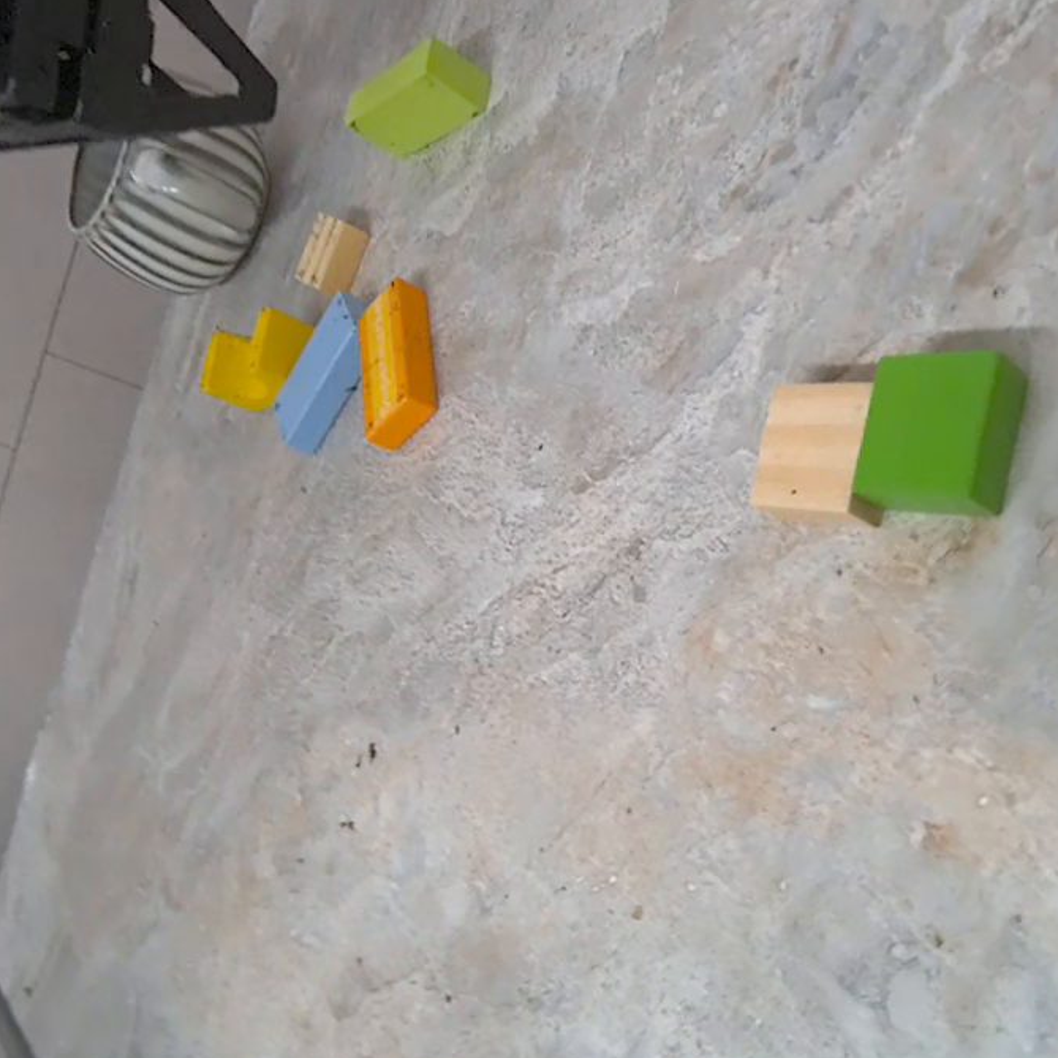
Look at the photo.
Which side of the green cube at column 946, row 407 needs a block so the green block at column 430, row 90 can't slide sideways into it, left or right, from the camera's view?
left

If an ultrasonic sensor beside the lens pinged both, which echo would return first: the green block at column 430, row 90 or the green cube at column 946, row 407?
the green cube

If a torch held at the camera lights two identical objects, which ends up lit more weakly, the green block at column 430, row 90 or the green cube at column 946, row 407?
the green block

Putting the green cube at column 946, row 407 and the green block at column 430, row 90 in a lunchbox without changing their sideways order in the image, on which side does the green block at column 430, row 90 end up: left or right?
left

